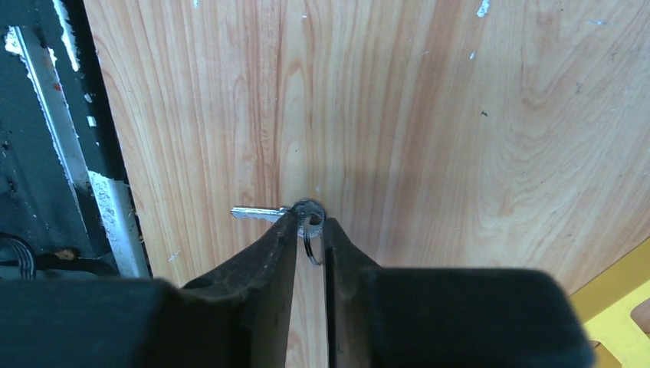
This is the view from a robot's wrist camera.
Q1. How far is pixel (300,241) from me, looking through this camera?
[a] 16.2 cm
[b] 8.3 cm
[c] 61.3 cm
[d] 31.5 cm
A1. a

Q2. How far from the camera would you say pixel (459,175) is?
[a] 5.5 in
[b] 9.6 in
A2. a

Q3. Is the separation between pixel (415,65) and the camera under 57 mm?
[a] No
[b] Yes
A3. a

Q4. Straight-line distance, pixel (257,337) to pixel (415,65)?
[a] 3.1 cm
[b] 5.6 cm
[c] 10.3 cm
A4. c

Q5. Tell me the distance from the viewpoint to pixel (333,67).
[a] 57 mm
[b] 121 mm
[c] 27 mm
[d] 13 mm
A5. b

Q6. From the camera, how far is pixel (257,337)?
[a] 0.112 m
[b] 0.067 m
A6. b

